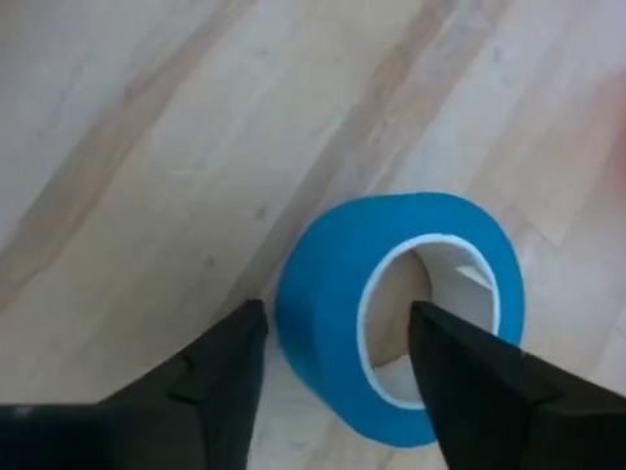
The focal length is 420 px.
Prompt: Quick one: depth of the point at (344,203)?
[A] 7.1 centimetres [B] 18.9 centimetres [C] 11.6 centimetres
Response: C

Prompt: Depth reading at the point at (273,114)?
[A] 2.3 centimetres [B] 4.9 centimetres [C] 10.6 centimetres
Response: C

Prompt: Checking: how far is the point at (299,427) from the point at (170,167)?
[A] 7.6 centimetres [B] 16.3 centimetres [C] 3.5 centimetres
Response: A

